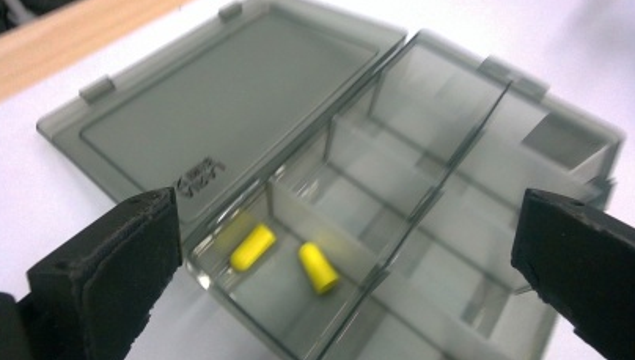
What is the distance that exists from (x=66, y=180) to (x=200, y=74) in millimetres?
106

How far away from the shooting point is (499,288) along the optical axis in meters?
0.177

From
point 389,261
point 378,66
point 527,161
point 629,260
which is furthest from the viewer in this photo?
point 378,66

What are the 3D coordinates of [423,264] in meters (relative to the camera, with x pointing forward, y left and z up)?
(0.180, -0.056, -0.045)

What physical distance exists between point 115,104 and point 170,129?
1.66 inches

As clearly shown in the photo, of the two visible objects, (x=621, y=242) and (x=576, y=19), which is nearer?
(x=621, y=242)

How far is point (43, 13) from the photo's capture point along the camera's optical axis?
1.323 m

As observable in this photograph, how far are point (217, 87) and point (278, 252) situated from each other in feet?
0.410

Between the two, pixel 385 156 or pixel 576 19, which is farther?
pixel 576 19

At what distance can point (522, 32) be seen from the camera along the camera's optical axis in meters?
0.295

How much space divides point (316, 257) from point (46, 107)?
20.1 centimetres

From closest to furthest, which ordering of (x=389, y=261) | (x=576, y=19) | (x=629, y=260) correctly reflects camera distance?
(x=629, y=260), (x=389, y=261), (x=576, y=19)

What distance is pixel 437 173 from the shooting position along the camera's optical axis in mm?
210

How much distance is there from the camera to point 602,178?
0.174 meters

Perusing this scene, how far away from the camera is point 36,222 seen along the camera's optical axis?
0.176 metres

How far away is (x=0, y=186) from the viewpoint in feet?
0.608

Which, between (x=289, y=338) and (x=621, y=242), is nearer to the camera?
(x=621, y=242)

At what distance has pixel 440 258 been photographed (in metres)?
0.182

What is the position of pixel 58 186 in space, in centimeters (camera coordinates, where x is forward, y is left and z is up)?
(18.7, 14.4, -0.4)

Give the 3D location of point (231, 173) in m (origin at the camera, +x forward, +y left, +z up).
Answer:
(0.180, 0.045, 0.003)

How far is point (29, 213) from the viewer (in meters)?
0.178

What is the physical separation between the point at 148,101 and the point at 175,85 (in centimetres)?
2.1

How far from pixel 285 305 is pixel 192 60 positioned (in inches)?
7.18
